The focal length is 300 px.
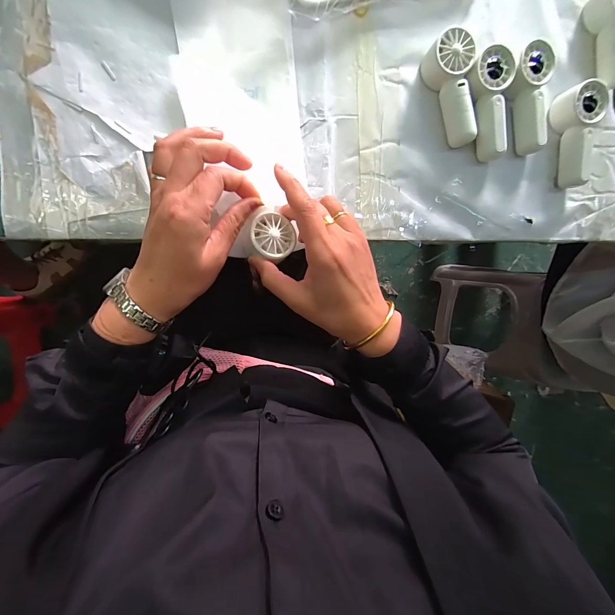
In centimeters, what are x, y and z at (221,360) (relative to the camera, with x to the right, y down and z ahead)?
(-10.6, 6.6, 37.3)

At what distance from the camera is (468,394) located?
0.994 ft

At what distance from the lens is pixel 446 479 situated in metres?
0.232

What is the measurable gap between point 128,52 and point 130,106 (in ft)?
0.163

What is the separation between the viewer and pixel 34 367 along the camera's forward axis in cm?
26.3

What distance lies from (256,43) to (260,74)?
0.030 m

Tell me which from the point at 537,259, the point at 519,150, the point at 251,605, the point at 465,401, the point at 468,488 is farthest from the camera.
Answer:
the point at 537,259

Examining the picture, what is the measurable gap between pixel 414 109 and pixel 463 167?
0.090 meters

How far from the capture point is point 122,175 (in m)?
0.313

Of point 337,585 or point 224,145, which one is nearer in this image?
point 337,585

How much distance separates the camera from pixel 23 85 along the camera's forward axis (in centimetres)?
29.6

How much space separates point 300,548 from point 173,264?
0.674 ft

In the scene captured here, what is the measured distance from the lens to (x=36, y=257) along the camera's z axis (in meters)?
0.884

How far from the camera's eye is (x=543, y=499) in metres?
0.256

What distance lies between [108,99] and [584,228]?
1.917 ft

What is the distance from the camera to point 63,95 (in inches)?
11.82

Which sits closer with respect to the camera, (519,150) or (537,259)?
(519,150)

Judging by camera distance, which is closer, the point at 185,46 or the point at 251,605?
the point at 251,605

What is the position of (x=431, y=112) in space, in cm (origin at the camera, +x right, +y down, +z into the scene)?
(14.5, -22.8, 35.2)

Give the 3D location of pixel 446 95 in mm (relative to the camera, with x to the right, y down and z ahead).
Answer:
(154, -234, 334)

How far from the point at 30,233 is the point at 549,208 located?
59.7 cm

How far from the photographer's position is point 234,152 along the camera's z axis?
0.844ft

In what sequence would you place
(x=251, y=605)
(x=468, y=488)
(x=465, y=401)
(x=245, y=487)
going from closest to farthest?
1. (x=251, y=605)
2. (x=245, y=487)
3. (x=468, y=488)
4. (x=465, y=401)
